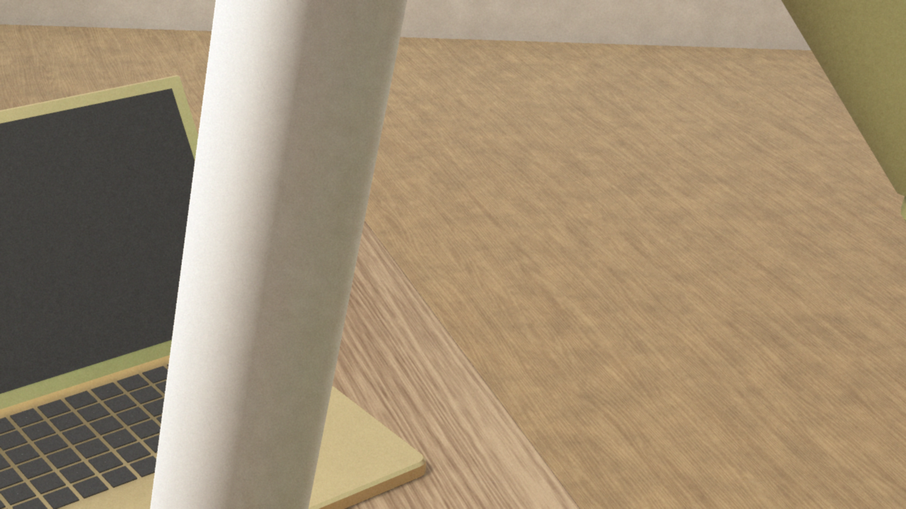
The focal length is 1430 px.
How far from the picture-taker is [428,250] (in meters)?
2.819

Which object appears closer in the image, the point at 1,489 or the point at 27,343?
the point at 1,489

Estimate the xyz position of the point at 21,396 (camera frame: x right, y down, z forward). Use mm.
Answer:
(-287, 95, 952)

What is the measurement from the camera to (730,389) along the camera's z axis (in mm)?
2380

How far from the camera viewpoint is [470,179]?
3.143m

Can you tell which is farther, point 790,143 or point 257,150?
point 790,143

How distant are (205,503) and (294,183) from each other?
0.104 meters

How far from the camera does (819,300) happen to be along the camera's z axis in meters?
2.678

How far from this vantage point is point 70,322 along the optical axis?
38.51 inches

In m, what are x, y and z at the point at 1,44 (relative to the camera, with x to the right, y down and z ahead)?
(-1.222, -0.568, 3.878)

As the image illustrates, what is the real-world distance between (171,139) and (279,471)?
67.5 cm

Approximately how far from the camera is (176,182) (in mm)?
1038

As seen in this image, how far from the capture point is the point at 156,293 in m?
1.015

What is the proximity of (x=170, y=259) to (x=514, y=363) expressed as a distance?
1456mm

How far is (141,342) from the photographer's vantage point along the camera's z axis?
100.3 cm

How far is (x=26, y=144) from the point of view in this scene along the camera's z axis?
98.2 centimetres

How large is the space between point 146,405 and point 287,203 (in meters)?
0.626

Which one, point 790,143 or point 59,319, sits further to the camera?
point 790,143

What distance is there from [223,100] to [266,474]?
110mm

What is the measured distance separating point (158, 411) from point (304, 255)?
0.608 m

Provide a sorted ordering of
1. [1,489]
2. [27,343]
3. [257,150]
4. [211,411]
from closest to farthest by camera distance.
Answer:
[257,150]
[211,411]
[1,489]
[27,343]

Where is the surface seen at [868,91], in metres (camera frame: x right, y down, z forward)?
(0.099, -0.039, 0.340)

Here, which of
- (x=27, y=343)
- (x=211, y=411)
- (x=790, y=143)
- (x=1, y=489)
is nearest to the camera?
(x=211, y=411)
